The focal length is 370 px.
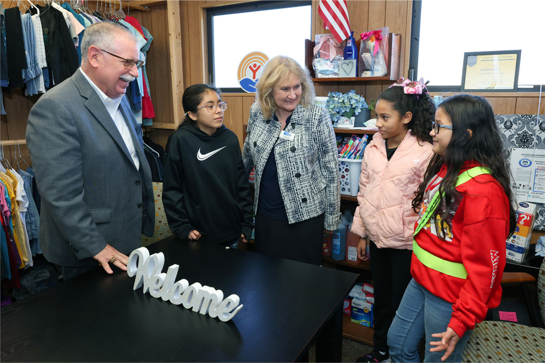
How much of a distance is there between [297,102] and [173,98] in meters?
1.80

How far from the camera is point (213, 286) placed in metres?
1.29

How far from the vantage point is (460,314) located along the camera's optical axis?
3.74 ft

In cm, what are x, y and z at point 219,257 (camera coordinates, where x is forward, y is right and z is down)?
(153, -22, 31)

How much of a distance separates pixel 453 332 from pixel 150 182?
1341 mm

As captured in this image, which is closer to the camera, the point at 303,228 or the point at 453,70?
the point at 303,228

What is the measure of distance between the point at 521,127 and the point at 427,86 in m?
0.65

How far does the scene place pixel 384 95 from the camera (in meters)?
1.80

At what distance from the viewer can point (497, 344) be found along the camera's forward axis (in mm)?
1520

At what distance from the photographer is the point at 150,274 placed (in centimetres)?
124

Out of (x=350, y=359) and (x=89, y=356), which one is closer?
(x=89, y=356)

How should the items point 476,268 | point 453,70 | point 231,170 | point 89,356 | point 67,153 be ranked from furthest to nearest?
point 453,70 > point 231,170 > point 67,153 > point 476,268 > point 89,356

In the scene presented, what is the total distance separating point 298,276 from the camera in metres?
1.36

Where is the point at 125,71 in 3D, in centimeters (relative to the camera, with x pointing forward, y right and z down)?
(155, -62, -46)

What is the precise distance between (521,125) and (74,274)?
2.38 metres

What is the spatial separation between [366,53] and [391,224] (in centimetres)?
113

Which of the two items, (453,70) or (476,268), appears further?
(453,70)

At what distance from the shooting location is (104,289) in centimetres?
126

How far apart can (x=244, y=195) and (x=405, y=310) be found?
0.98 meters

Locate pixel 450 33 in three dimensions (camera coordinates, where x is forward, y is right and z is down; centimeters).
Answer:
(236, 113, -94)

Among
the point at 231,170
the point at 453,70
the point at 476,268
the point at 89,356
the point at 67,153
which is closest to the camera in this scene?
the point at 89,356

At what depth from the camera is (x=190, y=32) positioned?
3354 millimetres

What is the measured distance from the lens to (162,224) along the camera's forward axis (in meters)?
2.23
